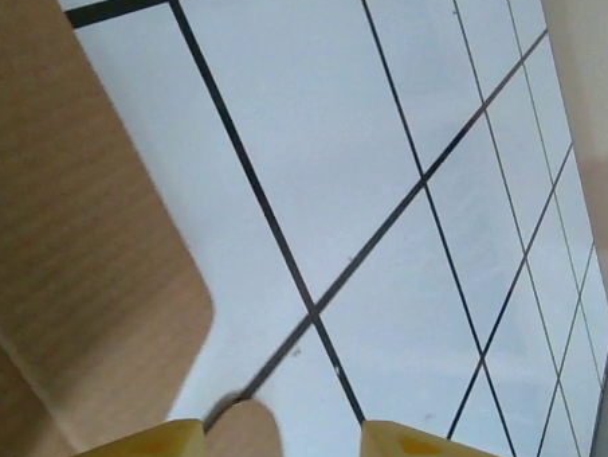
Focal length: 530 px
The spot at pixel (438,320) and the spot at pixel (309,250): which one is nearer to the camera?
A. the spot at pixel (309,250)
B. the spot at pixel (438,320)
A

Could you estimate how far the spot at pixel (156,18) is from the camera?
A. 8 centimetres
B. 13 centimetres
B

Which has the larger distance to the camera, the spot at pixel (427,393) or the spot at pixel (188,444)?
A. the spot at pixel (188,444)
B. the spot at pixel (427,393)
B

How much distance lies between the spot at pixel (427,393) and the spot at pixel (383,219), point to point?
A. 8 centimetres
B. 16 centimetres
A

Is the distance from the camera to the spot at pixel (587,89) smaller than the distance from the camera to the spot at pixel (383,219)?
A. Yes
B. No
B

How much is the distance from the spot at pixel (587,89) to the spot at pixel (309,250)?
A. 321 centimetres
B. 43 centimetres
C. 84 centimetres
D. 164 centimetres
B

